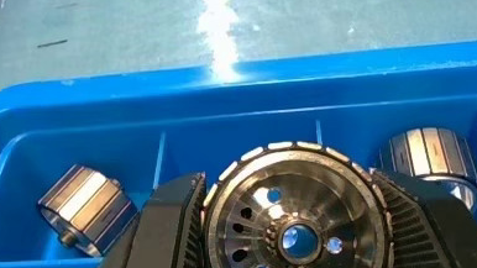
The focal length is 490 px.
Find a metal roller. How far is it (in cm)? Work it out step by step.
Position in the image: (88, 210)
Edge pixels: (59, 238), (117, 180)
Size in the image = sqrt((117 - 59)^2 + (238 - 180)^2) = 82 px
Actual size: about 2.8 cm
Depth = focal length * actual size / size in the image = 490 * 2.8 / 82 = 16.7 cm
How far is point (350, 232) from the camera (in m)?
0.086
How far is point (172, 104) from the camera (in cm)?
15.8
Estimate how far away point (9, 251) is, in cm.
16.0
